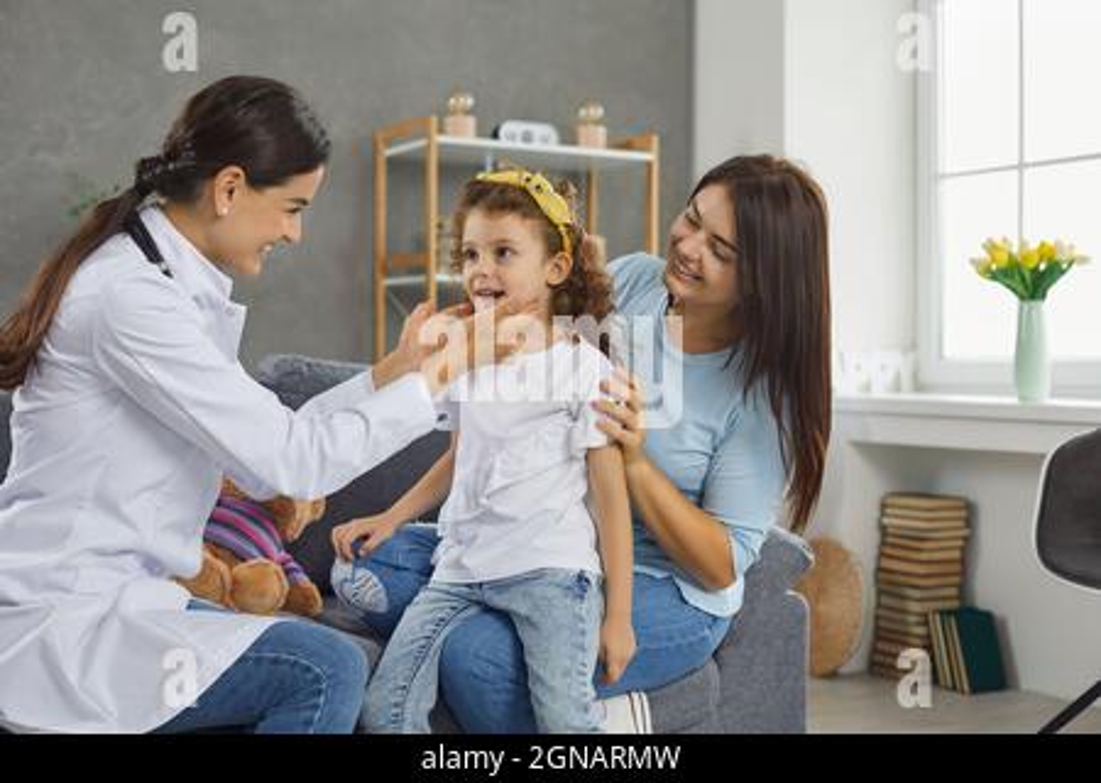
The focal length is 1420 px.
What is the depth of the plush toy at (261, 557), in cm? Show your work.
Edge pixels: (183, 585), (316, 585)
True span ≈ 21.2 cm
Apparent span = 316 - 183 = 133 px
Depth = focal length · true span / apparent span = 1420 · 21.2 / 133 = 226.3 cm
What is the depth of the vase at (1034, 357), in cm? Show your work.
Edge pixels: (1032, 300), (1031, 403)
True span ≈ 26.1 cm
Apparent span = √((1032 - 1031)² + (403 - 300)²) = 103 px
Depth = focal length · true span / apparent span = 1420 · 26.1 / 103 = 359.8 cm
